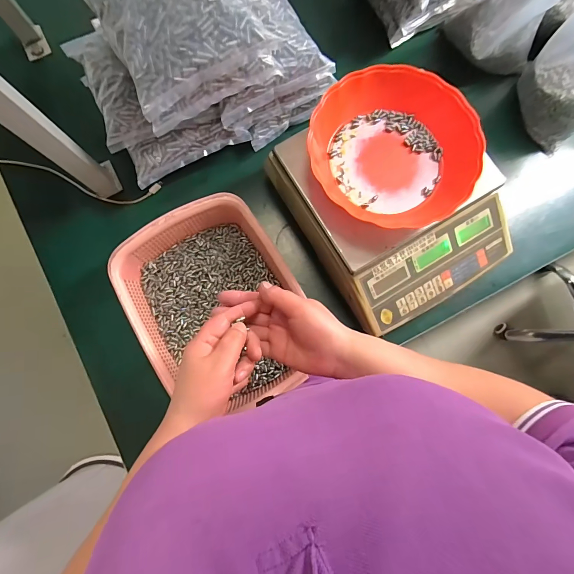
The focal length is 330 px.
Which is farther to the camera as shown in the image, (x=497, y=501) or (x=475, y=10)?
(x=475, y=10)

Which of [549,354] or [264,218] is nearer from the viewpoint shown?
[264,218]

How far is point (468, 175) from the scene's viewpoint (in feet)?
1.323

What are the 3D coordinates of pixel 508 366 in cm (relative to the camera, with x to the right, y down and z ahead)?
(85.6, 30.8, 126.3)

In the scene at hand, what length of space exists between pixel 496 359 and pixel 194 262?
1.267m

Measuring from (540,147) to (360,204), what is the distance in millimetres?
407

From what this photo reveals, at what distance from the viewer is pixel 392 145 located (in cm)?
44.3

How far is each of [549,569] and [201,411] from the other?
0.233 meters

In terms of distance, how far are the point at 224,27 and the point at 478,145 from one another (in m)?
0.334

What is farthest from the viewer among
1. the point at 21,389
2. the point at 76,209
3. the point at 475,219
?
the point at 21,389

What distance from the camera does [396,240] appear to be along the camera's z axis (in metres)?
0.425

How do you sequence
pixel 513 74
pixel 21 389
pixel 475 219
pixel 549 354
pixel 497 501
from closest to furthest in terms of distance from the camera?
pixel 497 501
pixel 475 219
pixel 513 74
pixel 549 354
pixel 21 389

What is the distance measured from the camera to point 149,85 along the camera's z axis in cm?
38.2

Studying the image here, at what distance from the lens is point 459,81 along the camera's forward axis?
0.677 metres

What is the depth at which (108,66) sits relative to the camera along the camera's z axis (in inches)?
17.38

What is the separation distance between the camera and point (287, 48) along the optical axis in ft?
1.511

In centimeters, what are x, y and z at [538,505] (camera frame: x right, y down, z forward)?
(12.2, 10.6, 15.8)

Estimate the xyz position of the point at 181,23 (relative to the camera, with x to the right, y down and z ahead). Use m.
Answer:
(-0.122, -0.304, 0.377)

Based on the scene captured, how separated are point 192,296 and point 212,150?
0.230 m

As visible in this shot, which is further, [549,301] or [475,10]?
[549,301]

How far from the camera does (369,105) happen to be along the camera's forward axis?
44.1 centimetres

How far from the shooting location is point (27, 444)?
1332 mm

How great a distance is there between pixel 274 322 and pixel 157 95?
1.000 feet
